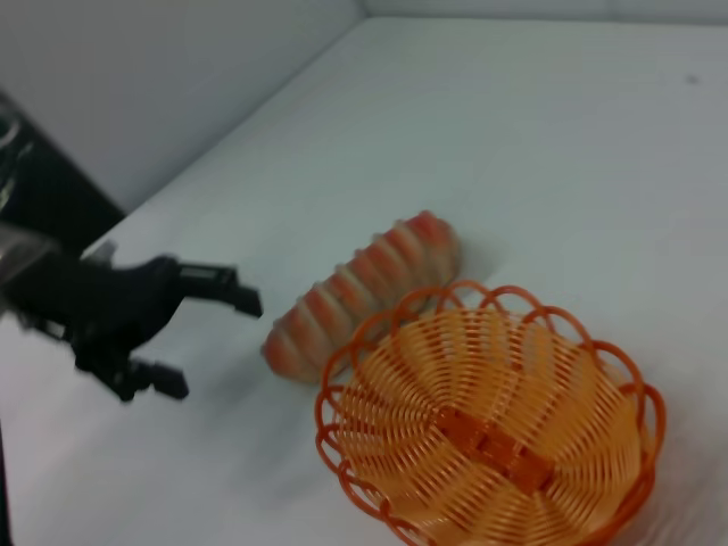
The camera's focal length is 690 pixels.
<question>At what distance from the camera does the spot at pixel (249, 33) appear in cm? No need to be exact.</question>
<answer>84 cm</answer>
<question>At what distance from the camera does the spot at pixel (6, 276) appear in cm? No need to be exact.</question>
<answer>38 cm</answer>
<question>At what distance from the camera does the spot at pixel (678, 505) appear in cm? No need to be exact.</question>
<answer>27 cm</answer>
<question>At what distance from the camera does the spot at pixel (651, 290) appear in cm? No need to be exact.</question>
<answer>35 cm</answer>
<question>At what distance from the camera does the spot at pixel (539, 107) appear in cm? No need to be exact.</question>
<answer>53 cm</answer>
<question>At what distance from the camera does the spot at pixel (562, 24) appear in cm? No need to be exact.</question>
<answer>61 cm</answer>
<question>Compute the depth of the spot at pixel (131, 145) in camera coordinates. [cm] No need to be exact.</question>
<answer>82 cm</answer>
